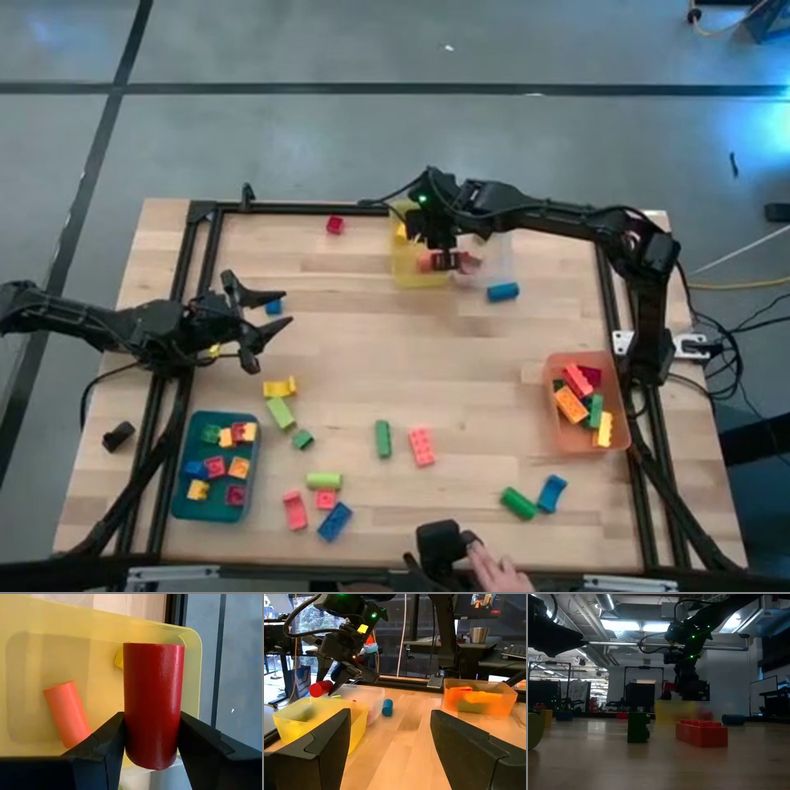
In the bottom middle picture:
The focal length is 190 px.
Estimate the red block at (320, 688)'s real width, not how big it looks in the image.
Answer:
0.029m.
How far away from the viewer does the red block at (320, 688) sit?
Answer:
0.394m.
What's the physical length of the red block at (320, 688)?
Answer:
0.054m.
